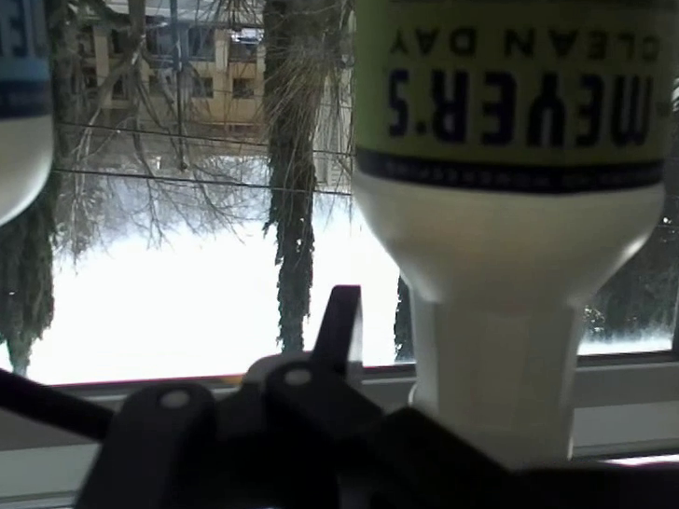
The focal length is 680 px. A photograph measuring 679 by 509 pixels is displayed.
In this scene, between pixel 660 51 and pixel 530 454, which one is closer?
pixel 660 51

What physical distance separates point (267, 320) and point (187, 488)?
38.4cm

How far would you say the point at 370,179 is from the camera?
0.440 feet

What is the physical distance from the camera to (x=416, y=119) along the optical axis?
0.399ft

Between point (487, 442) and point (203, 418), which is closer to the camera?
point (203, 418)

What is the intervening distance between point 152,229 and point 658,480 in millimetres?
410

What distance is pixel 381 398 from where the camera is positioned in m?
0.46

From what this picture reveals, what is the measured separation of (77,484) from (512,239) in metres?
0.39

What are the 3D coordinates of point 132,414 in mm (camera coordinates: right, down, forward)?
(-31, 24, 109)

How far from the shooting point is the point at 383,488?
0.09 meters

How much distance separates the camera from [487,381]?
0.467 ft

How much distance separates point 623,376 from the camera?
0.48 m

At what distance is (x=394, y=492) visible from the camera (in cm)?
8.6

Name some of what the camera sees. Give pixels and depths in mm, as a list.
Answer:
- spray bottle (518, 109): 113 mm

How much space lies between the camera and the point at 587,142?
0.12m

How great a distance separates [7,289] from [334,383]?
40.3 centimetres

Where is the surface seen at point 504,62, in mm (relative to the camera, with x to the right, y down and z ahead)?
(28, -32, 112)

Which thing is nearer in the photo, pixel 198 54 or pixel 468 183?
pixel 468 183
